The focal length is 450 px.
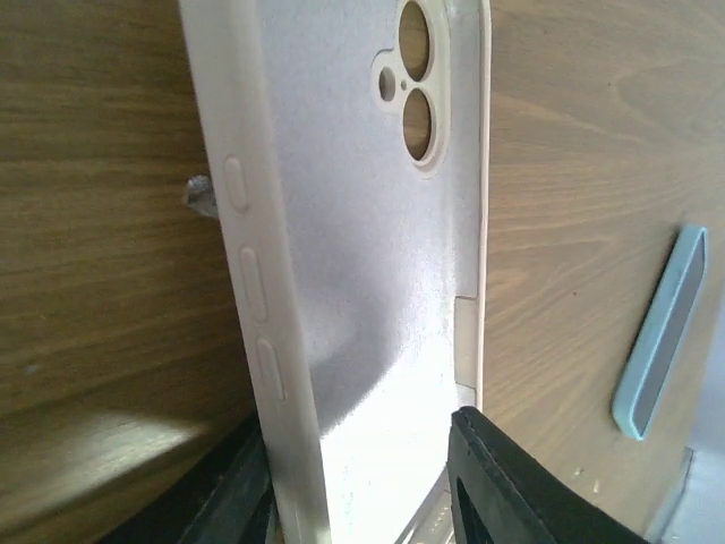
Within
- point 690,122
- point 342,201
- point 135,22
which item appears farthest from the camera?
point 690,122

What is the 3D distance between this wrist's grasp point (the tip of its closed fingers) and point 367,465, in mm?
16

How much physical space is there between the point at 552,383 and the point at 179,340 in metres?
0.180

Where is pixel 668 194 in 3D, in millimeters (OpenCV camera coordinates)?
(192, -51, 274)

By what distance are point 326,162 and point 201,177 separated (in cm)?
2.2

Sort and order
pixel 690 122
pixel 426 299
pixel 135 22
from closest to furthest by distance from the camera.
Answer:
pixel 135 22, pixel 426 299, pixel 690 122

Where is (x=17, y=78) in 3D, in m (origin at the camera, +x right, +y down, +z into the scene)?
(-0.044, -0.025, 0.056)

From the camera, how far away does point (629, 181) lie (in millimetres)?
220

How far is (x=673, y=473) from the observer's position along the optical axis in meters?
0.569

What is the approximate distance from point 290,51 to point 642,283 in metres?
0.281

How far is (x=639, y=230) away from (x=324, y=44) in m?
0.238

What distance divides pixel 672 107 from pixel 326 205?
0.821 ft

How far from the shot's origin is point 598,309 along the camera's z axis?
229mm

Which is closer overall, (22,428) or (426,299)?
(22,428)

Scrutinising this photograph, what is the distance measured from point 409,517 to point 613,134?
176mm

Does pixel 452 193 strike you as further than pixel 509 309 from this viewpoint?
No

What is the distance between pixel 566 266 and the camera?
0.189 metres

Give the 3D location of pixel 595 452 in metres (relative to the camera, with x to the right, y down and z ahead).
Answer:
(0.152, 0.114, 0.285)

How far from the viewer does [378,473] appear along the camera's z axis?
0.363 ft

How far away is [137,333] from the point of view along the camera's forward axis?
0.073 m

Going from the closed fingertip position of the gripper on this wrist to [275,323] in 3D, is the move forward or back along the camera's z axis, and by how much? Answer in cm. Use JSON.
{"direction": "back", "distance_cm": 2.9}

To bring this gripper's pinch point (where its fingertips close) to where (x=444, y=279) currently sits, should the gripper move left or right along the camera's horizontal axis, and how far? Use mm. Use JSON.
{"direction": "right", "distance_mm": 22}

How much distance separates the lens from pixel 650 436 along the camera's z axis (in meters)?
0.407

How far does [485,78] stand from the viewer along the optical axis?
4.45 inches

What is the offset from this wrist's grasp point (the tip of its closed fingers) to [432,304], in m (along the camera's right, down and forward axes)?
(0.018, -0.027, 0.022)

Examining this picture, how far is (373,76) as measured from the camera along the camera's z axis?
3.38 inches
